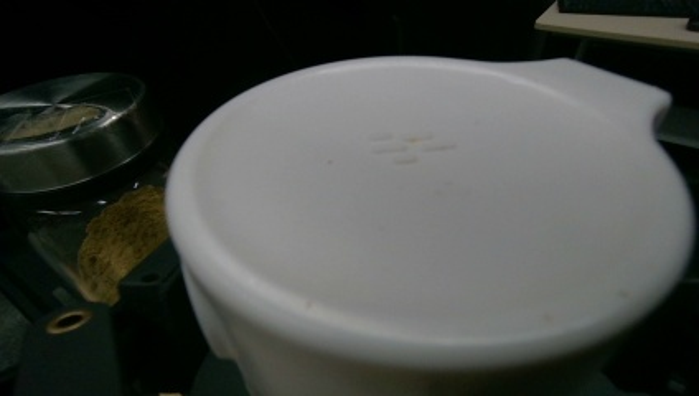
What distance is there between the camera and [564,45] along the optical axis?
1.56 m

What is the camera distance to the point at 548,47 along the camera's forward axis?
60.57 inches

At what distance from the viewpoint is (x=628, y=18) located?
1169 mm

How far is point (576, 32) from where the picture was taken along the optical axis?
117.2cm
